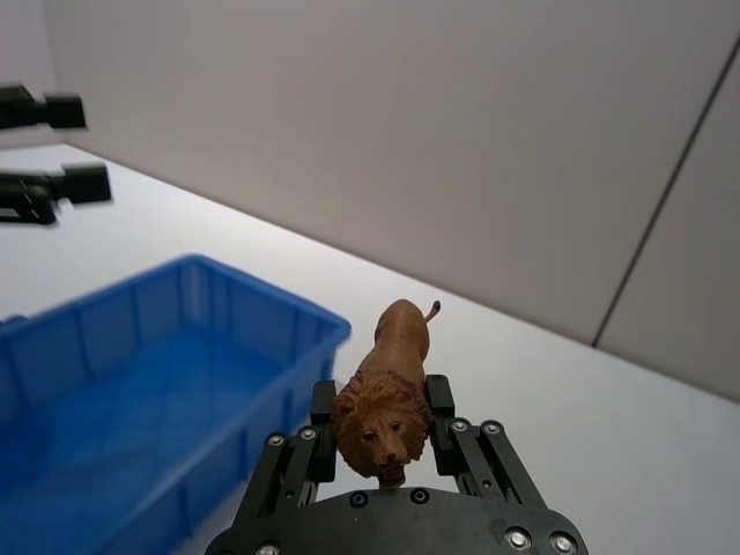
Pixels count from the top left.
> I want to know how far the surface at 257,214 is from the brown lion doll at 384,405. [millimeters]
583 mm
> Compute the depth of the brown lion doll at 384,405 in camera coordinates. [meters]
0.146 m
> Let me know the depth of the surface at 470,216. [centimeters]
53.7 cm
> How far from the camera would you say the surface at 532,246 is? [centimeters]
51.4 cm
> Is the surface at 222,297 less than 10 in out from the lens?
No
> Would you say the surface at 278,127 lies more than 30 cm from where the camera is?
Yes
